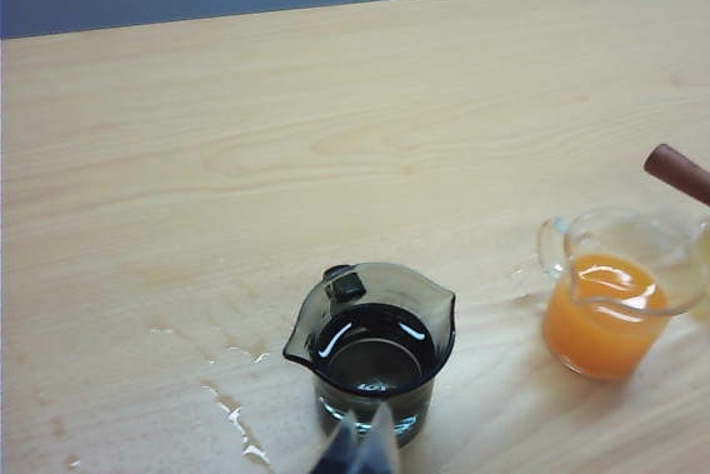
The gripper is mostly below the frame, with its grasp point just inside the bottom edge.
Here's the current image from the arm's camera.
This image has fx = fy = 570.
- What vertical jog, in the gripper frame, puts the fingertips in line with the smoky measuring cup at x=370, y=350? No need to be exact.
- down by 3 in
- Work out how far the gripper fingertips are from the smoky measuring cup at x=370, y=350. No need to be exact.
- 6 in
